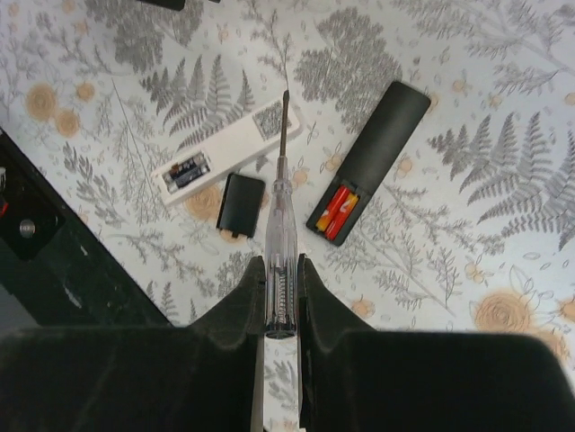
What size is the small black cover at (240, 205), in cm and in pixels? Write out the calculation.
True size ≈ 5.8 cm
Edge pixels: (233, 236), (248, 176)
Apparent size = √((248 − 233)² + (236 − 176)²) = 62 px
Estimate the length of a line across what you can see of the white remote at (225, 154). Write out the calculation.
True size ≈ 3.8 cm
Edge pixels: (214, 134), (234, 170)
Apparent size = √((234 − 214)² + (170 − 134)²) = 41 px
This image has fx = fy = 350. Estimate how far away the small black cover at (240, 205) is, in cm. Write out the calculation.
Depth = focal length × true size / apparent size = 350 × 5.8 / 62 = 32.7 cm
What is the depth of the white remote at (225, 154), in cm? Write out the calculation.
Depth = focal length × true size / apparent size = 350 × 3.8 / 41 = 32.4 cm
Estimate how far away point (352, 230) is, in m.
0.321
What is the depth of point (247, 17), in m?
0.333
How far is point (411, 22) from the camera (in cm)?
30.5
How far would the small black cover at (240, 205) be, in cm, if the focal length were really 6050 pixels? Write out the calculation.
Depth = focal length × true size / apparent size = 6050 × 5.8 / 62 = 566.0 cm
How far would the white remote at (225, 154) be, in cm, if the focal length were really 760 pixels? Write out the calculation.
Depth = focal length × true size / apparent size = 760 × 3.8 / 41 = 70.4 cm
